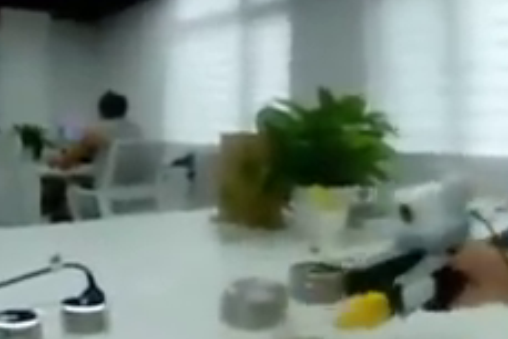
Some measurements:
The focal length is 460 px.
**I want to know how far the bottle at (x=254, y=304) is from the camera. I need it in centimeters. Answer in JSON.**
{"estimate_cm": 33.6}

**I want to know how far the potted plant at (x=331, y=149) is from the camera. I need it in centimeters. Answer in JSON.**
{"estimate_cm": 105.2}

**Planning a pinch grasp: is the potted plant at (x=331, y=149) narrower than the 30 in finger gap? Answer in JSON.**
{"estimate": true}

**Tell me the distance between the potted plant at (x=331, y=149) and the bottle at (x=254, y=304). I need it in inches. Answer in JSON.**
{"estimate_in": 30.7}

